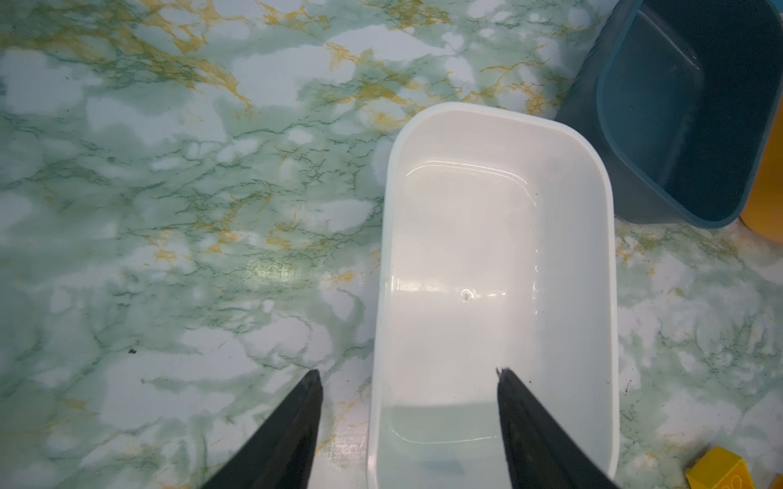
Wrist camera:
Q: Suppose I mirror this picture across its vertical axis. Would the yellow lego near [719, 471] then appear on the right or left?
A: Left
Q: Hit the yellow lego near [719, 471] sideways toward the farthest side edge of the frame. Which way is that, right or left?
A: Left
